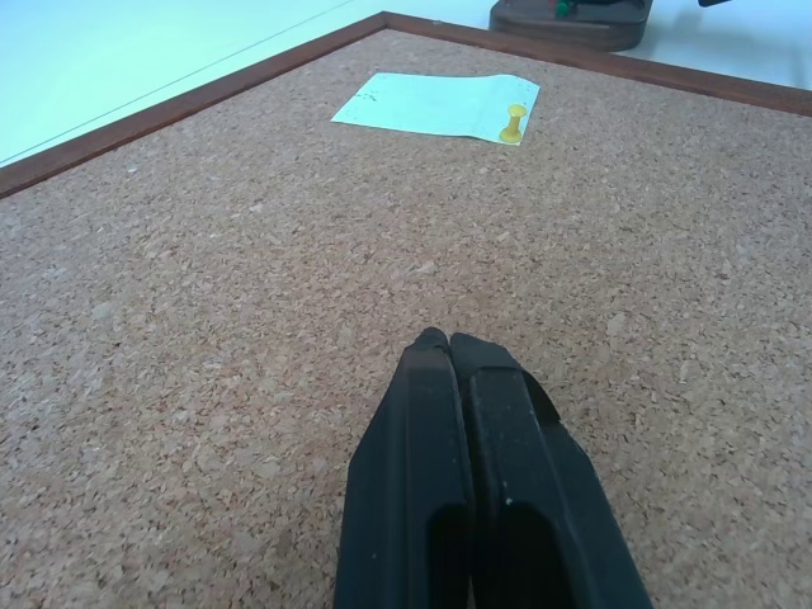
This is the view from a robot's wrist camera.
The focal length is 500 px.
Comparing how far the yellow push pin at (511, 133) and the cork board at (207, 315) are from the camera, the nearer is the cork board.
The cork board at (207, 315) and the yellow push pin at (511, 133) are 12.5 centimeters apart.
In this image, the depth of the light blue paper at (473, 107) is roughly 20.0 centimeters.
